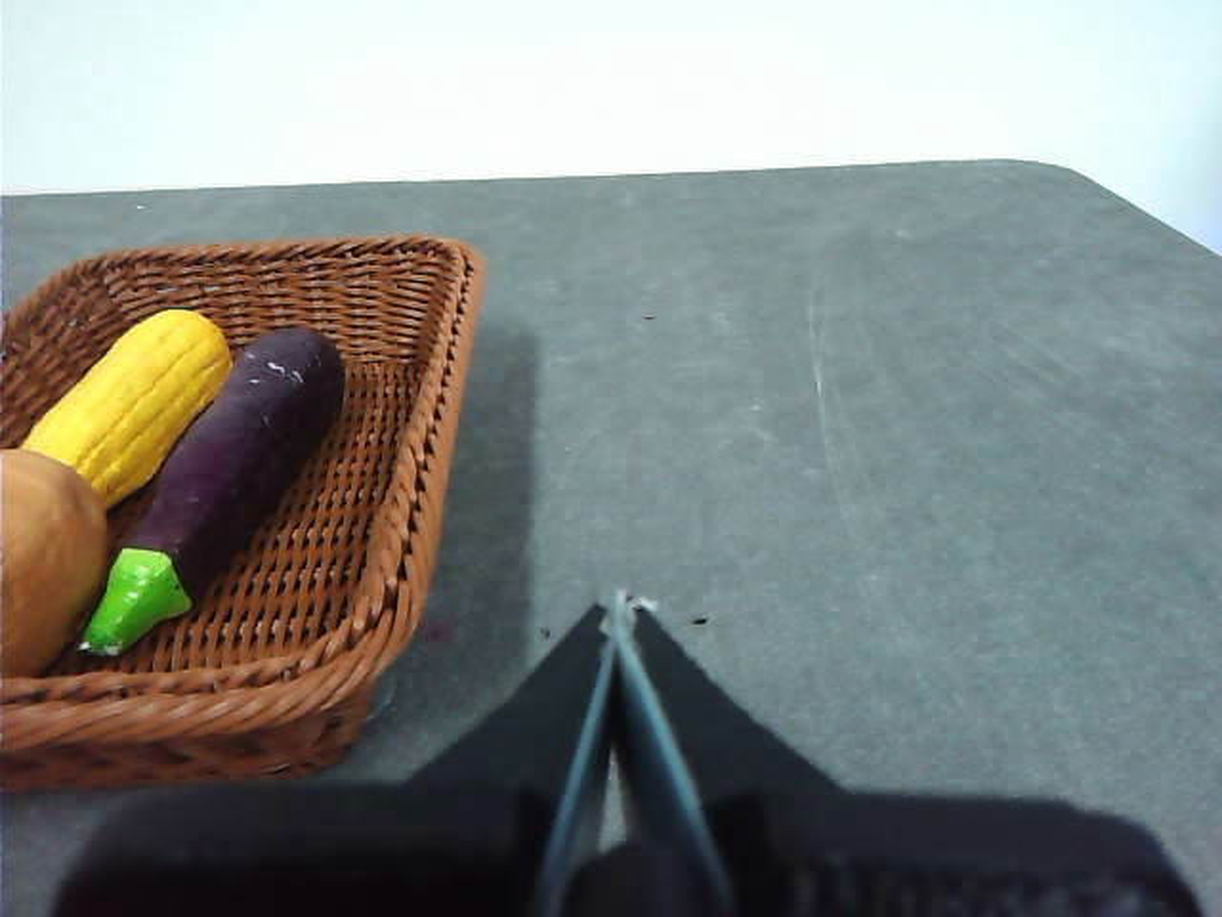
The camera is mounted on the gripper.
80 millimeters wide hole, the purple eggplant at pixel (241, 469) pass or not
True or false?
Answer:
True
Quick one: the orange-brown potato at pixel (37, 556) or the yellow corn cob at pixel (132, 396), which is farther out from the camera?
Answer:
The yellow corn cob
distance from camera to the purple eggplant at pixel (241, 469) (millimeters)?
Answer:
~299 millimeters
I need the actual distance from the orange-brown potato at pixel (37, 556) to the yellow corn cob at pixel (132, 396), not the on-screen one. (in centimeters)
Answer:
~10.3 centimeters
